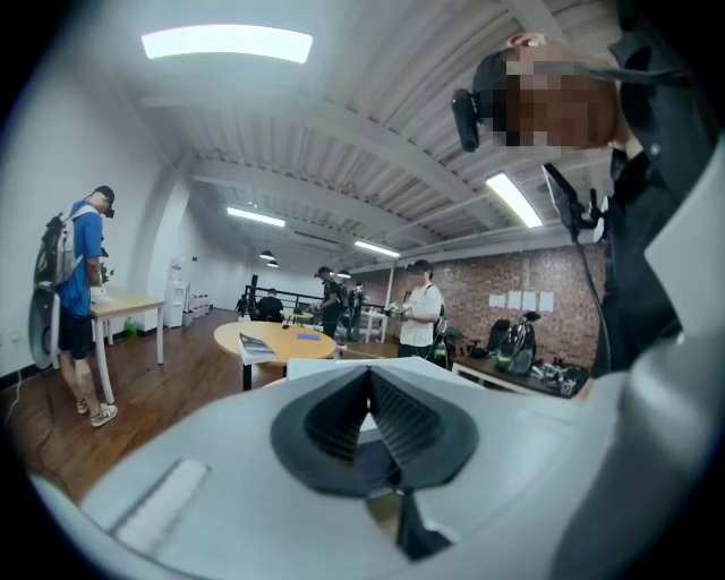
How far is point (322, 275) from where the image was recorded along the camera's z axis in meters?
2.56

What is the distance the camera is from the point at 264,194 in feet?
9.13

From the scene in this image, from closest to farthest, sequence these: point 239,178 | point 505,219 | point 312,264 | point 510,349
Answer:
point 510,349, point 239,178, point 505,219, point 312,264

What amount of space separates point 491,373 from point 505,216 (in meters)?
2.64

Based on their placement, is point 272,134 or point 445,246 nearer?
point 272,134

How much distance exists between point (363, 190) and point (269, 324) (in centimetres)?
229.4

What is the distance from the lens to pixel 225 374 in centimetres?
152.1

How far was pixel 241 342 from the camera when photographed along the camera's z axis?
832 millimetres

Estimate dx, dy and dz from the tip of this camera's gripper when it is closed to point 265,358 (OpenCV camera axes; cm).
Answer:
(-51.6, 34.9, 68.0)

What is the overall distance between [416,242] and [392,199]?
1756 millimetres

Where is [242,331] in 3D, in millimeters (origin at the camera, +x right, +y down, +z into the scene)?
(-941, 386, 1166)

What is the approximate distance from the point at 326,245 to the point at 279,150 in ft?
9.42

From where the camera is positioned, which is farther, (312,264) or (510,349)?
(312,264)

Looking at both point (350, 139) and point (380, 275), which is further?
point (380, 275)

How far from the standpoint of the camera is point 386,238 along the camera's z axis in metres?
4.10

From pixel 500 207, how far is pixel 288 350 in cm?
324.4

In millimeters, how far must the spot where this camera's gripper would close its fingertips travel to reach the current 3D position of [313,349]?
1140

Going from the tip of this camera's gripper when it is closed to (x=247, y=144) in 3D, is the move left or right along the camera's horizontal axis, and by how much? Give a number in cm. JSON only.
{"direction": "left", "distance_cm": 146.1}

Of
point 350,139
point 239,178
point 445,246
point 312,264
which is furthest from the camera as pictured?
point 312,264

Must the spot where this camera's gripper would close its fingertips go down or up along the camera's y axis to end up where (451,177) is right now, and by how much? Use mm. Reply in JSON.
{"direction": "up", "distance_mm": 1315}

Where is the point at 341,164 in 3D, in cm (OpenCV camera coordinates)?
(-25.9, -155.0, 195.6)

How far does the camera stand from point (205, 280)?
3.20 meters

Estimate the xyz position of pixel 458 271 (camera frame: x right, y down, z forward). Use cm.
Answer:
(197.0, -23.8, 317.8)

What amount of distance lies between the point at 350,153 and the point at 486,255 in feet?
9.12

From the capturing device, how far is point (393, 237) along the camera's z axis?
13.000 ft

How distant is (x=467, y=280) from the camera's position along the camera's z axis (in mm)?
2959

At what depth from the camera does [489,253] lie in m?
2.57
